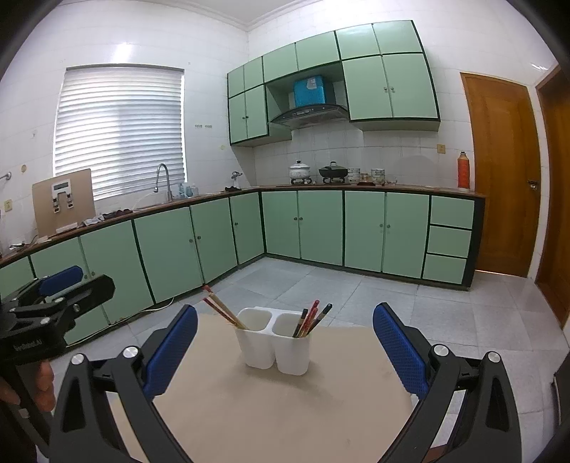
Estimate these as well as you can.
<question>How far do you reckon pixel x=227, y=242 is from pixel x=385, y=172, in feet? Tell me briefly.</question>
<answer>I get 5.7 feet.</answer>
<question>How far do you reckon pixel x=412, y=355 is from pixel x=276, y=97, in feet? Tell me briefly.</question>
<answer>I get 9.0 feet.</answer>
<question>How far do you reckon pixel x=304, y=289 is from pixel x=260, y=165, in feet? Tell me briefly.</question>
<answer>I get 6.3 feet.</answer>
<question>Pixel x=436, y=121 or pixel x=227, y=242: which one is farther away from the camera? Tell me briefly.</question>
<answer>That's pixel x=227, y=242.</answer>
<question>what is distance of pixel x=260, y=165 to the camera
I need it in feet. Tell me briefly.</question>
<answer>About 9.5 feet from the camera.</answer>
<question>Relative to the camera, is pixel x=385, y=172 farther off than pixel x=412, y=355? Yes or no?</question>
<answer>yes</answer>
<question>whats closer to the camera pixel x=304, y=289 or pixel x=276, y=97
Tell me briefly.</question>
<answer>Pixel x=304, y=289 is closest.</answer>
